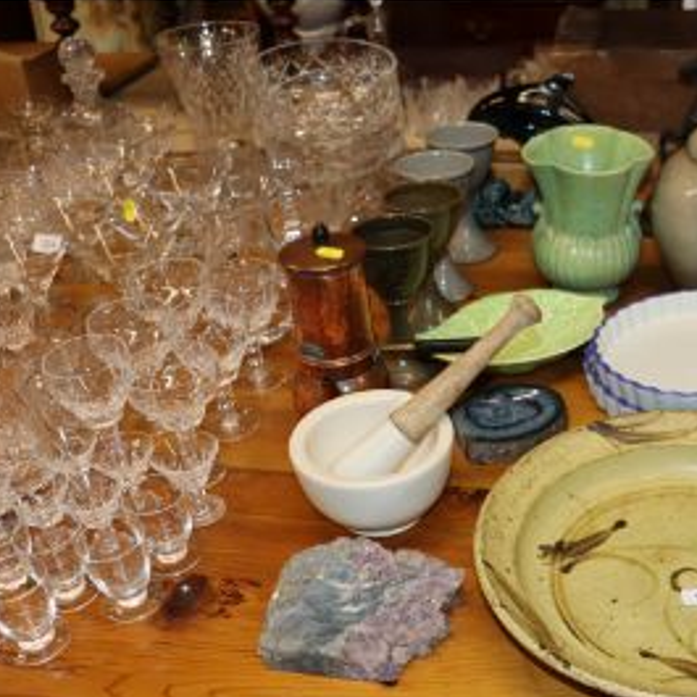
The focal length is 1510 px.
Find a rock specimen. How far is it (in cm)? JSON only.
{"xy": [359, 611], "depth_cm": 118.4}
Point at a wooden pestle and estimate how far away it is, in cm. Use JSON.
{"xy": [432, 401], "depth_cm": 126.3}
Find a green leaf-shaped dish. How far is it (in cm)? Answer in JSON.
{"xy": [537, 337], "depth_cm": 147.0}
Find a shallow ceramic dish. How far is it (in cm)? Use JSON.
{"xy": [695, 561], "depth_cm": 123.5}
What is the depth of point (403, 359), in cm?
146.0
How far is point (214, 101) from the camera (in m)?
1.89
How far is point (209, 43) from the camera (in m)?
1.91
